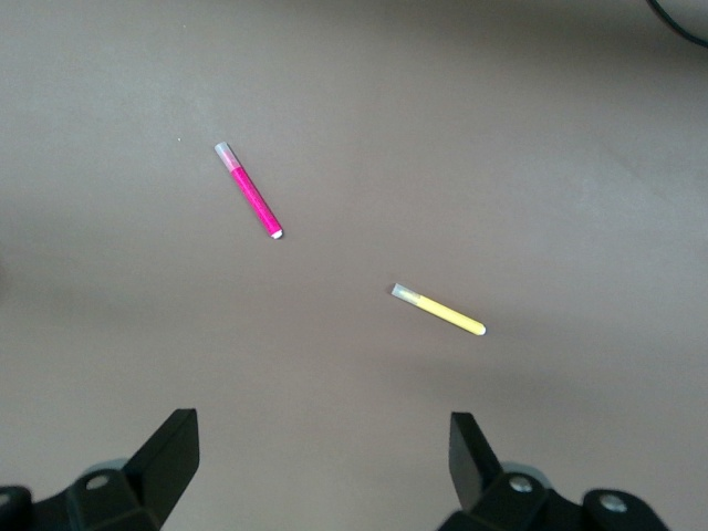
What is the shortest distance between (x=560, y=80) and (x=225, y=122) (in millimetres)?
417

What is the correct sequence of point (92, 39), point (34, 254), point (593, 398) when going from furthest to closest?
point (593, 398) → point (34, 254) → point (92, 39)

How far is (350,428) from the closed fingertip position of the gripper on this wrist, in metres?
0.452

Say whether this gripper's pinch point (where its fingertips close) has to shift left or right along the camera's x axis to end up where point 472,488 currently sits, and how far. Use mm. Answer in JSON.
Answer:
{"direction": "right", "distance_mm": 44}

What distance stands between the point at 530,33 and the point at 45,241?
0.660m

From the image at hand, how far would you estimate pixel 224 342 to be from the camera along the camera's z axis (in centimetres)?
56.5

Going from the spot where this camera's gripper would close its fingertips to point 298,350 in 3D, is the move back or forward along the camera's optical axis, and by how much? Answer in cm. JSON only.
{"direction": "forward", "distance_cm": 40.5}

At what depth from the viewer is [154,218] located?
0.541m

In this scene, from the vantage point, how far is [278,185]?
53.8cm

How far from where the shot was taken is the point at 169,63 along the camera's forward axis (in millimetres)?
515

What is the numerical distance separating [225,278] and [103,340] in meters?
0.185

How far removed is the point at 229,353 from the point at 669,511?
0.664m

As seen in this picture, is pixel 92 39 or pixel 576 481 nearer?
pixel 92 39

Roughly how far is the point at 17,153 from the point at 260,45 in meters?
0.331

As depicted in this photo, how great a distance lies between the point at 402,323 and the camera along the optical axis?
56.6 centimetres

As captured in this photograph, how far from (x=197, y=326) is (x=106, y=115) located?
28.6cm

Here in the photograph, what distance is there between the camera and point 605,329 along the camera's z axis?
0.571 m

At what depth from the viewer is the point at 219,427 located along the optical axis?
0.583 metres

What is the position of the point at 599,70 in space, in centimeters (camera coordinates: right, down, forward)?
(29.9, -24.3, 52.3)

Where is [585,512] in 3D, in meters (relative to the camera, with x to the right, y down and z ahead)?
(0.052, 0.056, 0.097)

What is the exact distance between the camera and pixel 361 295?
55.9 centimetres

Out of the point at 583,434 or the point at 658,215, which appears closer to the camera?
the point at 658,215

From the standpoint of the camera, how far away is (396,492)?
1.971ft

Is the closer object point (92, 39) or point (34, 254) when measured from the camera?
point (92, 39)

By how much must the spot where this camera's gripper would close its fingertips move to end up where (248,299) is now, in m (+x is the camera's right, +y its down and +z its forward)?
(-0.130, -0.018, 0.394)

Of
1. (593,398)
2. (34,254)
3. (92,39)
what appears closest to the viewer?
(92,39)

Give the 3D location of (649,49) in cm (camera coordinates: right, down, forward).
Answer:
(36.0, -26.8, 52.0)
